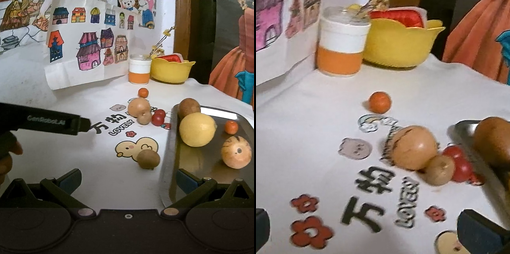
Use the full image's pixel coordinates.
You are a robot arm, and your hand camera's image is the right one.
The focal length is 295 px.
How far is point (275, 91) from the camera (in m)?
0.38
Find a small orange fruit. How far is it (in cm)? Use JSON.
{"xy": [379, 101], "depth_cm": 38.2}
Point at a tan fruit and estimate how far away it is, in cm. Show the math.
Position in the image: (415, 147)
Edge pixels: (394, 165), (428, 129)
Size in the image = sqrt((428 - 394)^2 + (165 - 129)^2) = 50 px
True size: about 4.9 cm
Distance from the camera = focal length * true size / size in the image = 295 * 4.9 / 50 = 28.9 cm
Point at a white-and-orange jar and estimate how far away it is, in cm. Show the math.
Position in the image: (343, 43)
Edge pixels: (317, 39), (365, 44)
Size in the image = sqrt((365 - 317)^2 + (44 - 39)^2) = 48 px
True size: about 8.1 cm
Distance from the camera = focal length * true size / size in the image = 295 * 8.1 / 48 = 49.8 cm
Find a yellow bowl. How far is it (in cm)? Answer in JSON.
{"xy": [401, 41], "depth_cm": 51.2}
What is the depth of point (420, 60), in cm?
57.6
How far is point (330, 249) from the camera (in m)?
0.19
